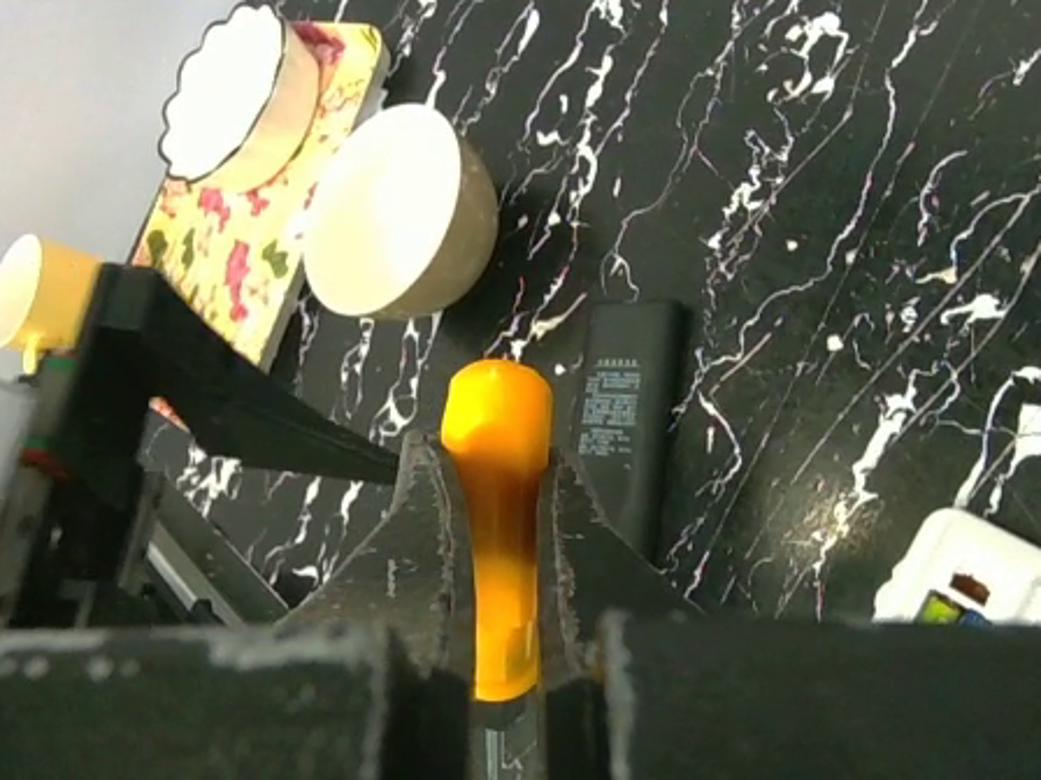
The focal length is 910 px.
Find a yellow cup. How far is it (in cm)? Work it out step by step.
Pixel: (42, 284)
Opposite edges: (20, 348), (58, 243)
Span in pixels = √((58 - 20)² + (348 - 243)²) = 112 px
Physical span ≈ 7.6 cm
Depth = focal length · physical span / span in pixels = 910 · 7.6 / 112 = 61.8 cm
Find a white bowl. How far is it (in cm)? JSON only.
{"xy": [405, 214], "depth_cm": 50.8}
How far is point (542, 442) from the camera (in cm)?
13.2
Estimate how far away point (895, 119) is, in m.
0.372
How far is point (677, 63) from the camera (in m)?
0.451
